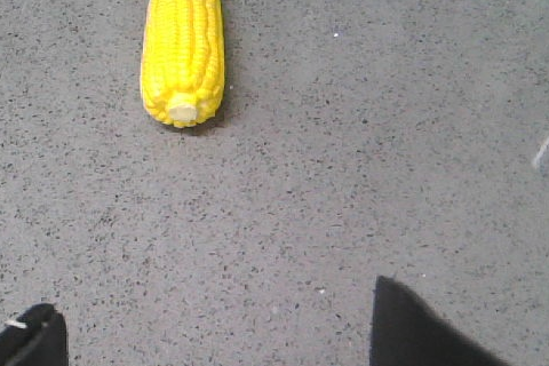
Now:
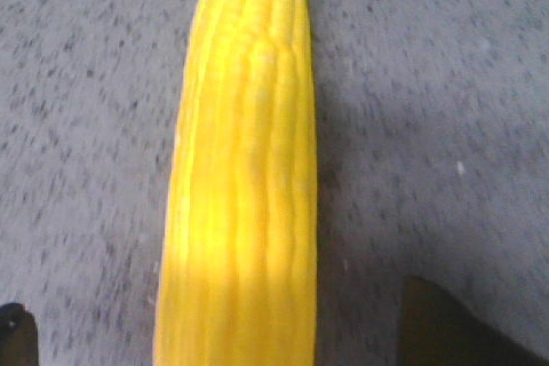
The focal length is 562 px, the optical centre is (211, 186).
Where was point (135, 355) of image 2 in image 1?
[130, 119]
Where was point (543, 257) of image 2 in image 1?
[357, 64]
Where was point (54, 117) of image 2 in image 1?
[83, 29]
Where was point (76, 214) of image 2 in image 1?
[95, 65]
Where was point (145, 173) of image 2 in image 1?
[133, 47]
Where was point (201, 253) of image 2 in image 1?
[161, 27]
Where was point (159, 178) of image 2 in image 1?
[141, 48]
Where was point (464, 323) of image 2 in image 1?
on the gripper
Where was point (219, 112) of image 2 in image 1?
out of view
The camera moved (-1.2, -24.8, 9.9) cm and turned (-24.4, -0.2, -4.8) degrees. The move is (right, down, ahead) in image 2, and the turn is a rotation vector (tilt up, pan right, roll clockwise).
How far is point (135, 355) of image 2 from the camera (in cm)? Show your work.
Match in image 1: (130, 119)
Lens distortion: small
Without the rotation = (130, 119) rotated by (24.4, 0.2, 4.8) degrees = (137, -162)
Shift in y = -162 − 355 = -517 px
Pixels from centre = -162 − 186 = -348 px
Depth = (focal length × move down − pixels from centre × move ahead) / shift = (562 × (-24.8) − (-348) × 9.9) / (-517) = (-13937.6 − (-3445.2)) / (-517) = -10492.4 / (-517) = 20.3 cm
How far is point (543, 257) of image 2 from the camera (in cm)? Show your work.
Match in image 1: (357, 64)
Lens distortion: small
Without the rotation = (357, 64) rotated by (24.4, 0.2, 4.8) degrees = (414, -215)
Shift in y = -215 − 257 = -472 px
Pixels from centre = -215 − 186 = -401 px
Depth = (focal length × move down − pixels from centre × move ahead) / shift = (562 × (-24.8) − (-401) × 9.9) / (-472) = (-13937.6 − (-3969.9)) / (-472) = -9967.7 / (-472) = 21.1 cm
